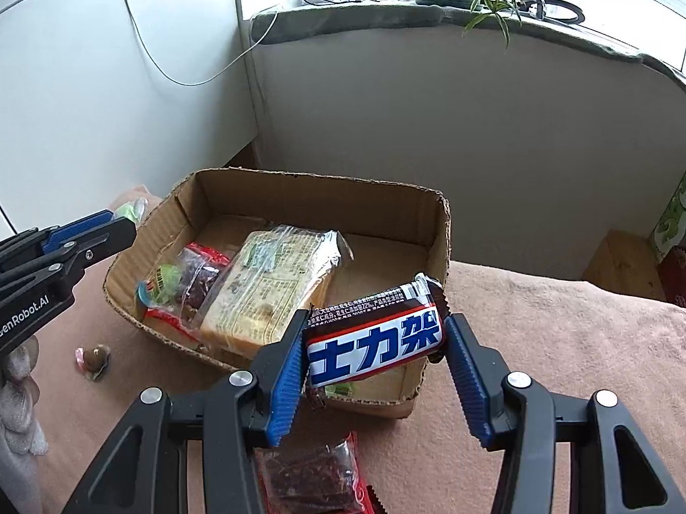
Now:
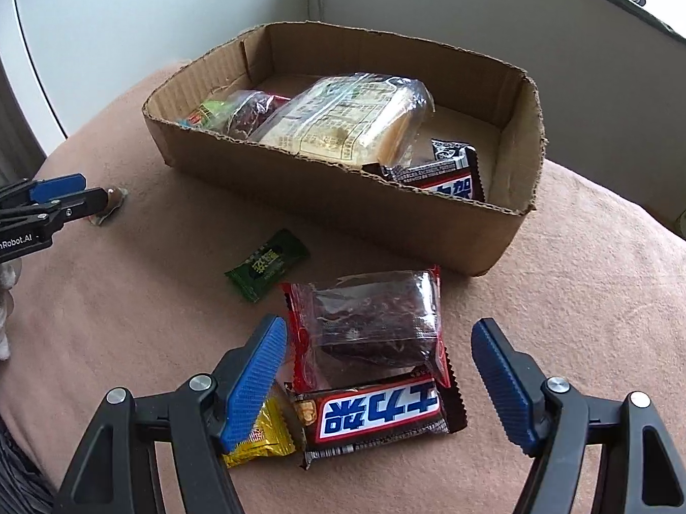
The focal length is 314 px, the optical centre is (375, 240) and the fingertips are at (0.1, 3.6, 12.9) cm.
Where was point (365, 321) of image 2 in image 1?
[298, 482]
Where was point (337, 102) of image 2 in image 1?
[262, 274]
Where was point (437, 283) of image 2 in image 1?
[351, 448]
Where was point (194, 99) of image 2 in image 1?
[145, 263]
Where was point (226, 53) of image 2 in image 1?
[164, 211]
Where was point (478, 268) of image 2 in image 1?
[399, 415]
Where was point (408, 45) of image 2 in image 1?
[323, 184]
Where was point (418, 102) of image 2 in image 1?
[332, 263]
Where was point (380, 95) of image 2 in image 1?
[296, 265]
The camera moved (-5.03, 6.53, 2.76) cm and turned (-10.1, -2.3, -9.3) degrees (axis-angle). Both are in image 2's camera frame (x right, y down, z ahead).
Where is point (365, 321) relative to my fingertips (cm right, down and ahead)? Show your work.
Same point in image 1: (298, 482)
Lens distortion: too large to triangulate
Estimated depth ~ 12.1 cm
Right of the camera = (x - centre x) * depth / focal length = (365 - 375) * 12.1 / 314 = -0.4 cm
Down from the camera = (y - centre y) * depth / focal length = (321 - 240) * 12.1 / 314 = 3.1 cm
From the fingertips = (right, down, depth) - fingertips = (-0.4, 3.1, 12.1) - (0.1, 3.6, 12.9) = (-0.5, -0.5, -0.8) cm
Between the fingers? yes
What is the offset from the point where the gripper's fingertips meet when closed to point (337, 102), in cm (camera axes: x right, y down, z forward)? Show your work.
Same point in image 1: (262, 274)
Lens distortion: too large to triangulate
Estimated depth ~ 18.9 cm
Right of the camera ~ -2.5 cm
Down from the camera ~ -9.0 cm
From the fingertips = (right, down, depth) - fingertips = (-2.5, -9.0, 18.9) - (0.1, 3.6, 12.9) = (-2.6, -12.6, 6.0) cm
Between the fingers? no
